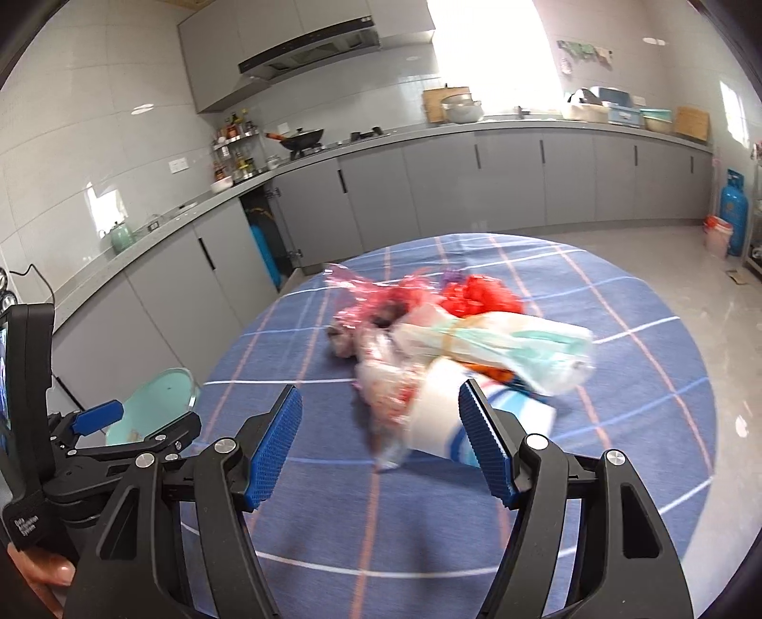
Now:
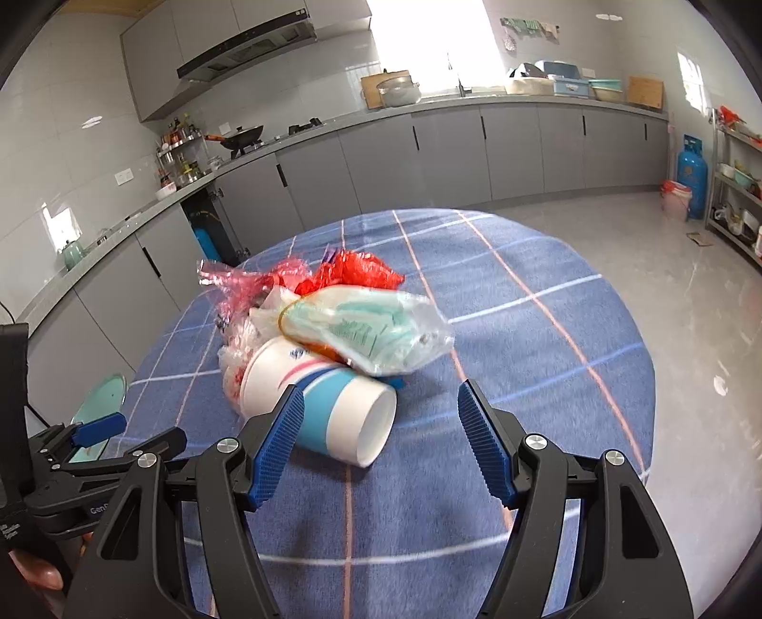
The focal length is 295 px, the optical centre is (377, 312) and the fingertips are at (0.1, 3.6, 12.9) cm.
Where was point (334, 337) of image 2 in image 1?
[513, 361]
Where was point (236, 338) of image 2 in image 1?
[375, 351]
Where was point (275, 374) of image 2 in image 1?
[449, 394]
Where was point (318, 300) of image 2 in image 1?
[490, 324]
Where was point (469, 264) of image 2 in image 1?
[573, 296]
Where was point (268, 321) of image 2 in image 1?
[430, 339]
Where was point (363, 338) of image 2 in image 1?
[534, 363]
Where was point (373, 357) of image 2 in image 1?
[542, 381]
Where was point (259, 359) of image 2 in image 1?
[429, 377]
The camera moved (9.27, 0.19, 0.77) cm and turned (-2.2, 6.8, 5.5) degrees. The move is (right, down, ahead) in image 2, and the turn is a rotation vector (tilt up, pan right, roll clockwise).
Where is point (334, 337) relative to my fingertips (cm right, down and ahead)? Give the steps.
Match in image 1: (513, 361)
Lens distortion: too large to triangulate
Depth by eye ≈ 17.3 cm
Right of the camera = (x - centre x) × depth / focal length = (334 - 377) × 17.3 / 295 = -2.5 cm
Down from the camera = (y - centre y) × depth / focal length = (337 - 312) × 17.3 / 295 = 1.5 cm
From the fingertips = (right, down, depth) - fingertips = (-2.5, 1.5, 17.3) - (0.1, 3.6, 12.9) = (-2.6, -2.1, 4.4) cm
Between the fingers? no
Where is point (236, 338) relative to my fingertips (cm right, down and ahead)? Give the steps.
Match in image 1: (375, 351)
Lens distortion: too large to triangulate
Depth by eye ≈ 23.4 cm
Right of the camera ≈ -12.2 cm
Down from the camera ≈ 2.2 cm
From the fingertips = (right, down, depth) - fingertips = (-12.2, 2.2, 23.4) - (0.1, 3.6, 12.9) = (-12.3, -1.4, 10.5) cm
Between the fingers? no
